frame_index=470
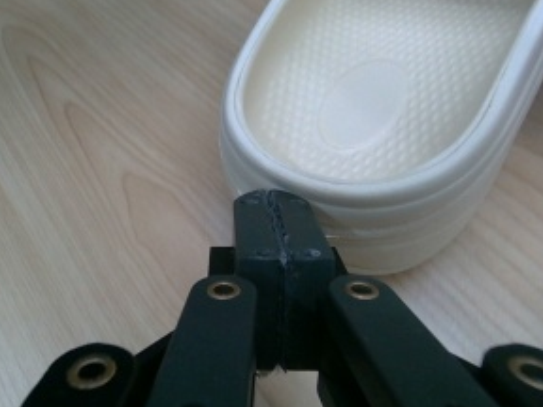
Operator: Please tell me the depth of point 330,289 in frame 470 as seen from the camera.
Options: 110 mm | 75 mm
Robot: 75 mm
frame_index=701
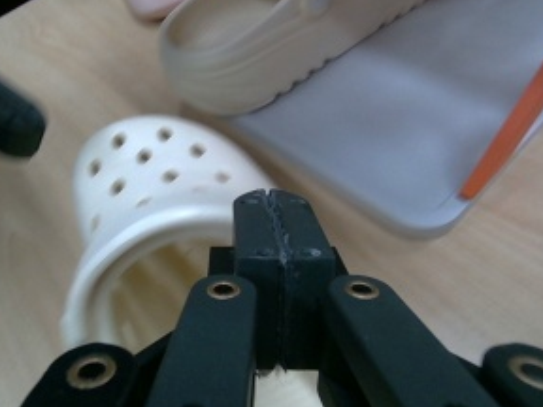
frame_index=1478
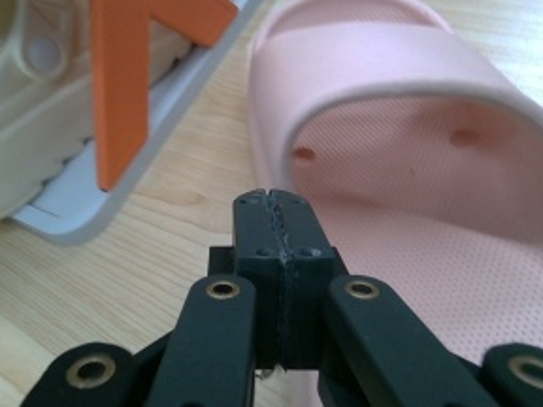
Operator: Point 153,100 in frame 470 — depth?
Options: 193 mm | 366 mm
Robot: 193 mm
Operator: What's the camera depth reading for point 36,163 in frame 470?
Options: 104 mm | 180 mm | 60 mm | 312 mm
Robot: 180 mm
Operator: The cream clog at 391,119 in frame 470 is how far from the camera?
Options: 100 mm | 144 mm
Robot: 144 mm
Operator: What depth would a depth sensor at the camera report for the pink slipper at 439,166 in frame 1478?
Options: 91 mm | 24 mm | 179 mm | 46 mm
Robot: 179 mm
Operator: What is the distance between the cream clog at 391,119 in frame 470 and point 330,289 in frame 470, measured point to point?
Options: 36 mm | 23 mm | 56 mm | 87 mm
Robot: 87 mm
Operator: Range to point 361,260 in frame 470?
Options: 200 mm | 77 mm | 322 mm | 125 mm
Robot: 125 mm
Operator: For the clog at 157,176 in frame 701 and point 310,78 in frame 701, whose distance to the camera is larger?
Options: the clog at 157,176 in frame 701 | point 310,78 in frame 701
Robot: point 310,78 in frame 701
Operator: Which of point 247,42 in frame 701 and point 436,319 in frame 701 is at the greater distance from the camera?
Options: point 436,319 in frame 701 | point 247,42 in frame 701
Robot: point 247,42 in frame 701
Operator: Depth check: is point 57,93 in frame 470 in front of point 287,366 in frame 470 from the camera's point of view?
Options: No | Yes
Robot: No
